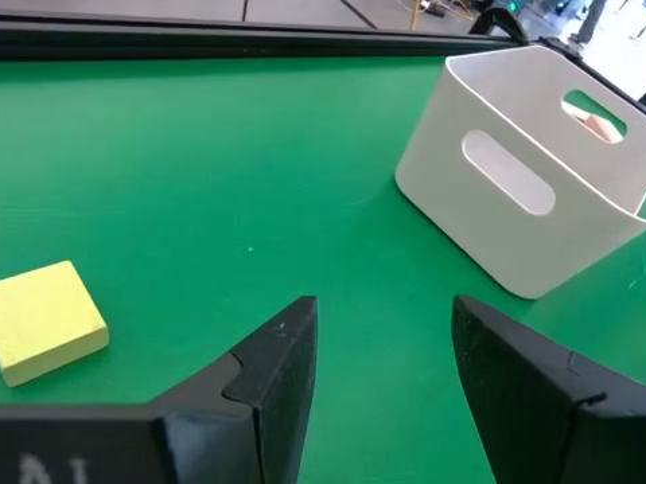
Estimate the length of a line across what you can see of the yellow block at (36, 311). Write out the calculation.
True size ≈ 3.3 cm
Edges: (20, 274), (61, 366)
Size in pixels = sqrt((61 - 20)^2 + (366 - 274)^2) = 101 px
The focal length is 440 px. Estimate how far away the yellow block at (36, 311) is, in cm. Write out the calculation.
Distance from the camera = focal length * true size / size in pixels = 440 * 3.3 / 101 = 14.4 cm
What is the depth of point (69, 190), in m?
0.190
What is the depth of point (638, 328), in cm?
29.0
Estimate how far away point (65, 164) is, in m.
0.199
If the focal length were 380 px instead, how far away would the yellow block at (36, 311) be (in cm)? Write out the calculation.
Distance from the camera = focal length * true size / size in pixels = 380 * 3.3 / 101 = 12.4 cm
